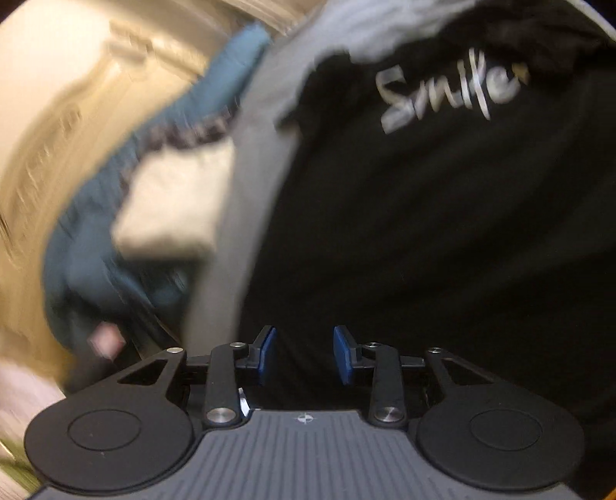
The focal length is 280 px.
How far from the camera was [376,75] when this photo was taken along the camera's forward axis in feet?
0.911

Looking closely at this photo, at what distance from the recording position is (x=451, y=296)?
0.549ft

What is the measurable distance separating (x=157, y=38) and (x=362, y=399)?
69.05 inches

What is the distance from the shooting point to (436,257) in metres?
0.184

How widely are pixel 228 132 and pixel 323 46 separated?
334 mm

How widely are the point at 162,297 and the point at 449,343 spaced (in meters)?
0.468

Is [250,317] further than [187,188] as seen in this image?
No

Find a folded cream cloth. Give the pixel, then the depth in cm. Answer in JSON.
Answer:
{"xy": [173, 212], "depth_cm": 49.6}

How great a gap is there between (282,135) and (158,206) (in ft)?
0.897

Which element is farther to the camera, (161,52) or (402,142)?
(161,52)

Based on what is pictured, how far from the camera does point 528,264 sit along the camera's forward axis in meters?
0.133

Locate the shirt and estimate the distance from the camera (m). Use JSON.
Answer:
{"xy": [424, 231], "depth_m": 0.197}

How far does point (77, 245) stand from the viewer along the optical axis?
0.661 meters

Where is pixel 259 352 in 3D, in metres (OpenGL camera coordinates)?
(-0.016, -0.030, -0.093)

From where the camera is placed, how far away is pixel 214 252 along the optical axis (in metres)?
0.466

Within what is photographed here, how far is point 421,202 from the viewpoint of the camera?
0.205m

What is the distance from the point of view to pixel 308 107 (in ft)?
1.218

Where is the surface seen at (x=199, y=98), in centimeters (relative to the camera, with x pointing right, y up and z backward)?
(-33.1, 50.8, -75.2)
